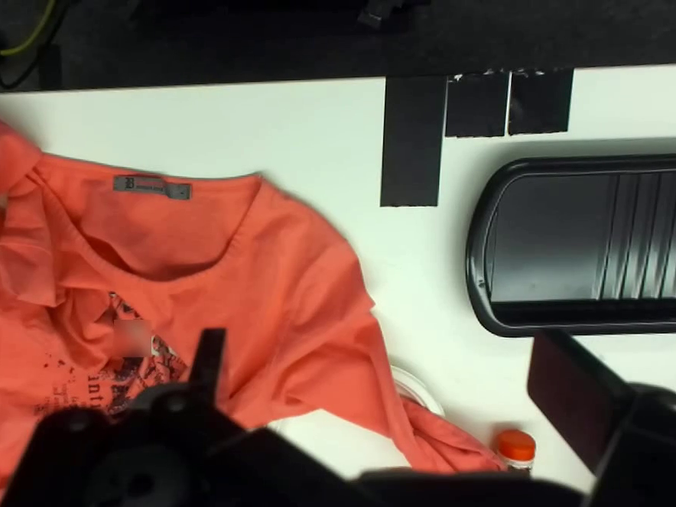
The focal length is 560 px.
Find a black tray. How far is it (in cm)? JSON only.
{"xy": [482, 252], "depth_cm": 46.8}
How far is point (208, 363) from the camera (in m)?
0.13
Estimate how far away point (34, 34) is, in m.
1.20
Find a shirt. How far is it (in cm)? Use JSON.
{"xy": [273, 245], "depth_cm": 48.9}
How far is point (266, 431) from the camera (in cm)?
9.9
